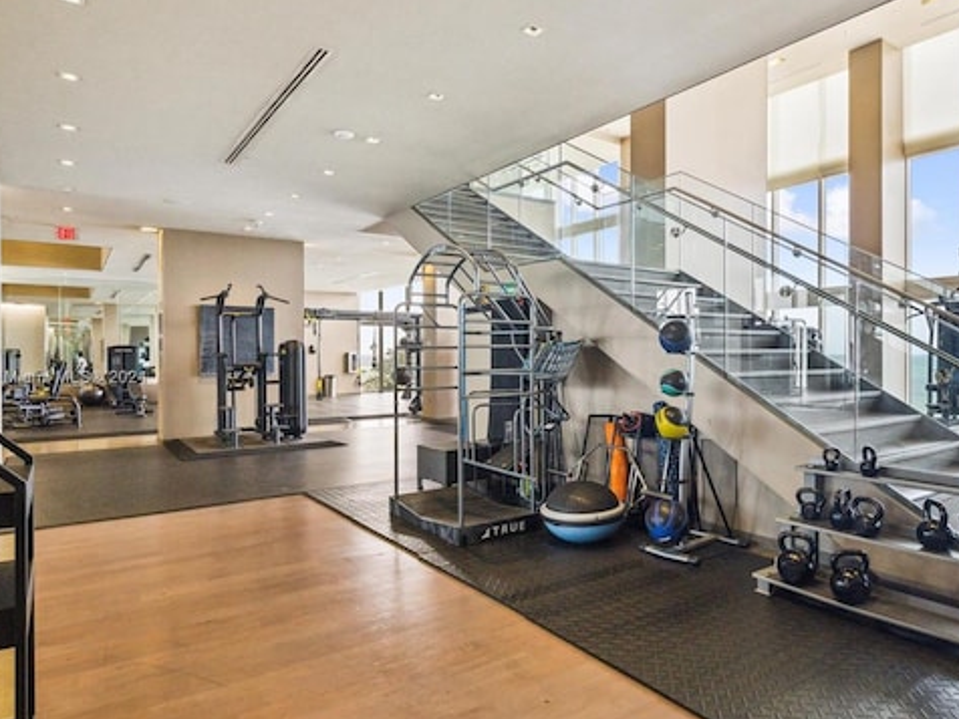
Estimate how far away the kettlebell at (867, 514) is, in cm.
379.4
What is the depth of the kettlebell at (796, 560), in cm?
384.0
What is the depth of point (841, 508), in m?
3.85
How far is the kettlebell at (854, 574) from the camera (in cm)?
358.2
